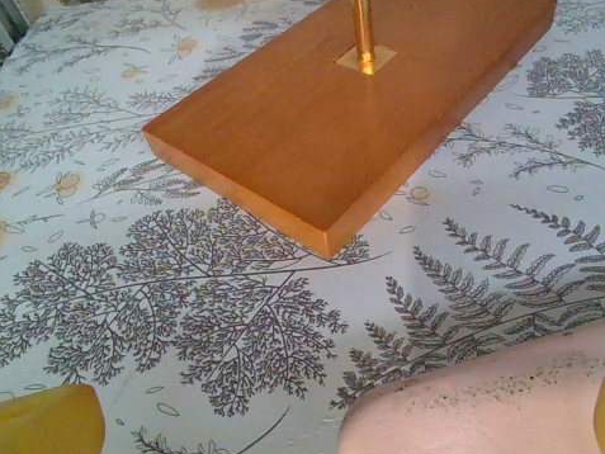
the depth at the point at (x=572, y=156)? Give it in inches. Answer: 8.4 inches.
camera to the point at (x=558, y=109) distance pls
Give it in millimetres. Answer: 236 millimetres.
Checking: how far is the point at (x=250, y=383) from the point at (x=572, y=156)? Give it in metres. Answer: 0.169 metres.
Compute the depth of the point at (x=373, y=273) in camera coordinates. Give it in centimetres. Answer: 19.2 centimetres.
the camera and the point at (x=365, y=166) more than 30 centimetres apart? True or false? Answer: False.
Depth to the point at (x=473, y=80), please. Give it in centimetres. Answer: 23.8 centimetres.
